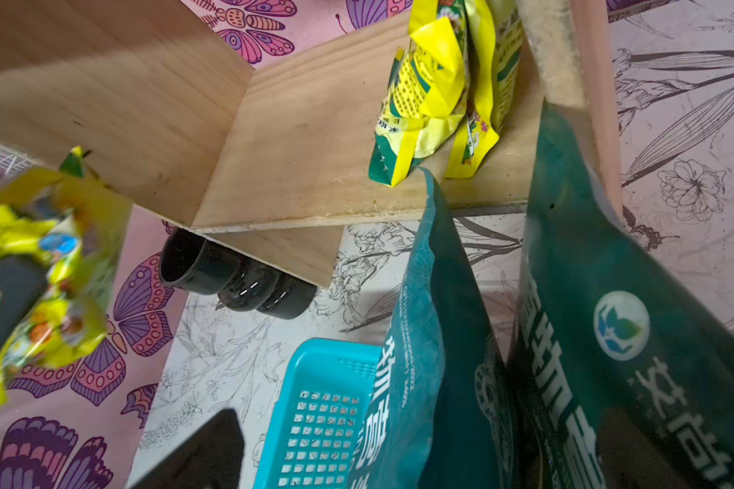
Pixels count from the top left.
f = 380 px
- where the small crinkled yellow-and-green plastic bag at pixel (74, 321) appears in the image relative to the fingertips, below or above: Above.
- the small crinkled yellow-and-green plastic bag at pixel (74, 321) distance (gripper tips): 166 millimeters.
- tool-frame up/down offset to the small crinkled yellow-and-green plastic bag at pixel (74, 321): Down by 22 millimeters.
